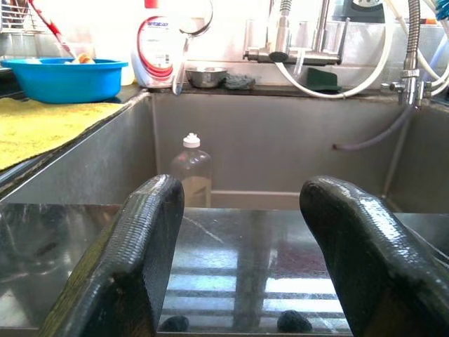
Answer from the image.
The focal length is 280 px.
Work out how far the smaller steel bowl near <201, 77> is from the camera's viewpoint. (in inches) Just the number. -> 21.1
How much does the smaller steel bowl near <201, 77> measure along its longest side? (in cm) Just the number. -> 7.1
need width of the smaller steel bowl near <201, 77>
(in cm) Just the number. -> 4.0
